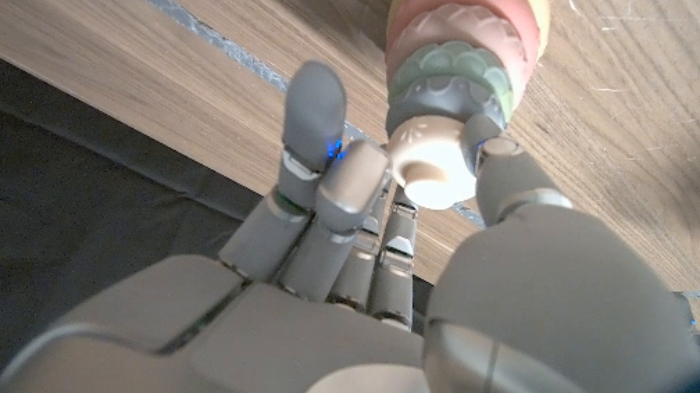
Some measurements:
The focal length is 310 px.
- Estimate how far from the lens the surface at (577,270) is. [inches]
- 2.0 in
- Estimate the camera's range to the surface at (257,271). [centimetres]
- 8.6 cm
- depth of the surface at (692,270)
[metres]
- 0.314 m
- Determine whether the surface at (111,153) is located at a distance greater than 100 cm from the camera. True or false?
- False
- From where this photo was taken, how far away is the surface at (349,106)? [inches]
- 11.2 in
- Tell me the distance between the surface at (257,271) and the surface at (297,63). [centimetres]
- 21.1 cm
